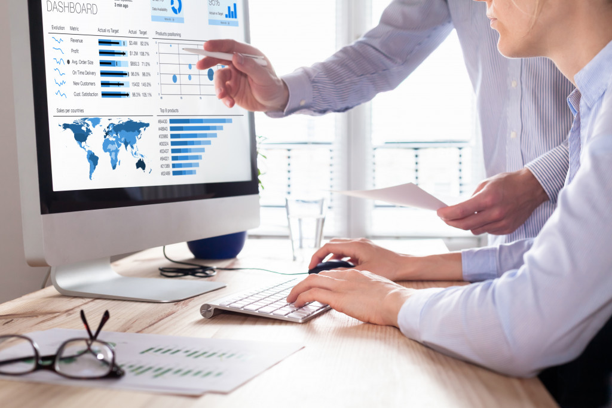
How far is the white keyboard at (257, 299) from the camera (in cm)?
79.5
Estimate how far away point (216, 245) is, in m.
1.40
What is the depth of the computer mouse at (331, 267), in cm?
106.1
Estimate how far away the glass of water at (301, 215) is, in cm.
138.6
